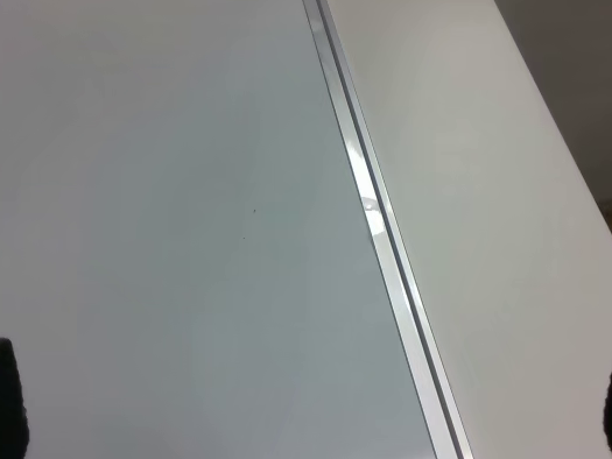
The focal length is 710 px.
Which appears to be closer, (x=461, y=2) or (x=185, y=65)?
(x=185, y=65)

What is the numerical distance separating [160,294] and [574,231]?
0.248 meters

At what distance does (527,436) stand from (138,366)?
19.9cm

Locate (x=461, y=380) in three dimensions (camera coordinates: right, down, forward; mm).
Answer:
(80, 78, 371)

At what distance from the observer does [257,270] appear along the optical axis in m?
0.407

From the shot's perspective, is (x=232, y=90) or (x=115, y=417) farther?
(x=232, y=90)

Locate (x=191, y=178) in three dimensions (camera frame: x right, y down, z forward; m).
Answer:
(-0.072, -0.032, 0.446)

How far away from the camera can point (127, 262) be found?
406mm

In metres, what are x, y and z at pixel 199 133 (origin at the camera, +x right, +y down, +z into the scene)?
(-0.070, -0.064, 0.470)

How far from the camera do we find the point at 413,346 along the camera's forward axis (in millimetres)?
383

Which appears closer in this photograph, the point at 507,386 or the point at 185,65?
the point at 507,386

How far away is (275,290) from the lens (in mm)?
400

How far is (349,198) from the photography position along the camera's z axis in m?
0.442

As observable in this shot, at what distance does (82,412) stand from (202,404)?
5.8 centimetres

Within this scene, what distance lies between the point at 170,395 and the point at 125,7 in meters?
0.322

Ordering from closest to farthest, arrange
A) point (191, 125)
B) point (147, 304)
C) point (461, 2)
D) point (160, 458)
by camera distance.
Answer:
point (160, 458)
point (147, 304)
point (191, 125)
point (461, 2)

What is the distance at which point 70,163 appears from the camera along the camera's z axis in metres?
0.449

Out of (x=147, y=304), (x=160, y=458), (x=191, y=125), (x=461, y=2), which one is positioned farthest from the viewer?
(x=461, y=2)

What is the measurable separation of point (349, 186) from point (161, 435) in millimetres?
188

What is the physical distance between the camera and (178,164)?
45.3 cm

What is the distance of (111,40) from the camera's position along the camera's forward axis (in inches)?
20.52

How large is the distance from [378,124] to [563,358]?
0.629 feet

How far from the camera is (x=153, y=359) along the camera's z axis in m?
0.371
